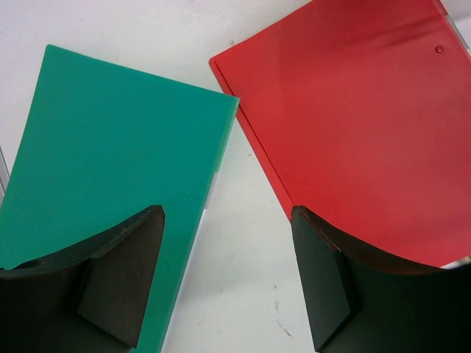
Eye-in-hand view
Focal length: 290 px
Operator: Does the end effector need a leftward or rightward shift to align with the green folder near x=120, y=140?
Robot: Left.
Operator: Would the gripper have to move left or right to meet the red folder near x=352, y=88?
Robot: Right.
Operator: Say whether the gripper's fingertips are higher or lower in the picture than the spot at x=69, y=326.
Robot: Higher.
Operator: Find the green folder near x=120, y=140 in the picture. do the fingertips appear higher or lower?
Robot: Lower.
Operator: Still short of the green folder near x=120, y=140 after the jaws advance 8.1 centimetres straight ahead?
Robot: Yep.
